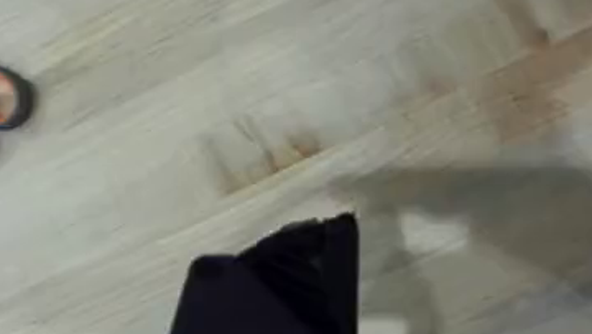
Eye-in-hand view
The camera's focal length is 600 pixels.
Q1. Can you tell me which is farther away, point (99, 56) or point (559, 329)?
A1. Point (99, 56) is deeper.

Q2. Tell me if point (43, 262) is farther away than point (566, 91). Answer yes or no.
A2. yes

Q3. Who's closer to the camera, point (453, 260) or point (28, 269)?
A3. Point (453, 260), by the look of it.

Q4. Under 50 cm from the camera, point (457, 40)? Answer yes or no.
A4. yes

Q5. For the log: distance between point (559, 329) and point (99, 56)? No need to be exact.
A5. Estimated: 36 cm.

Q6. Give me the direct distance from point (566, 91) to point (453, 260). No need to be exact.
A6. About 13 cm, straight-line.

